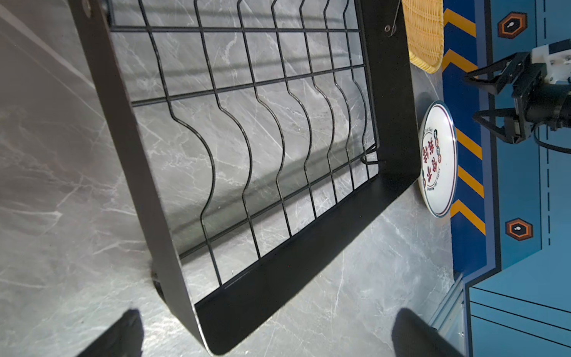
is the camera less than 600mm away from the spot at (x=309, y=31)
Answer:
yes
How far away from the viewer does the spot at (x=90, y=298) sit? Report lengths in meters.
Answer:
Somewhere near 0.145m.
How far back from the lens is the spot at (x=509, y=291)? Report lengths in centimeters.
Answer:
Roughly 61.8cm from the viewpoint.
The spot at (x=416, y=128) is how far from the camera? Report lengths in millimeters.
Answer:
Approximately 297mm.
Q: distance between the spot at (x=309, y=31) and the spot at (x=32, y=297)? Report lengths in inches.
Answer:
Looks like 11.4in.
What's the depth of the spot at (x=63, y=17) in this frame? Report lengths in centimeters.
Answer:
13.5cm from the camera.
